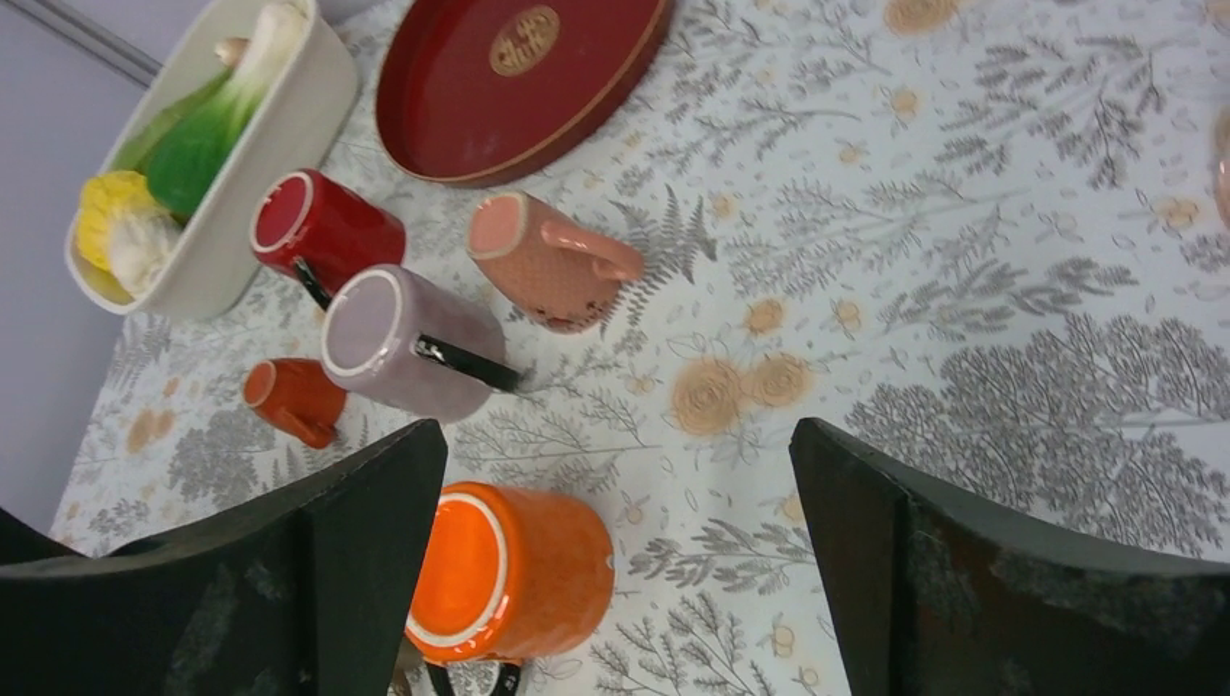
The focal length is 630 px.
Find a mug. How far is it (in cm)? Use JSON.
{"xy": [557, 267], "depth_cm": 36.1}
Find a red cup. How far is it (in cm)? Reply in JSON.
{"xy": [322, 231], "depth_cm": 46.4}
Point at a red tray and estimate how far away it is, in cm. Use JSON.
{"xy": [509, 73], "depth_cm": 52.7}
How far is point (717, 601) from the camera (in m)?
0.32
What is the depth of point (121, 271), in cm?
55.7
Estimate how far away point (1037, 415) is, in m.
0.28
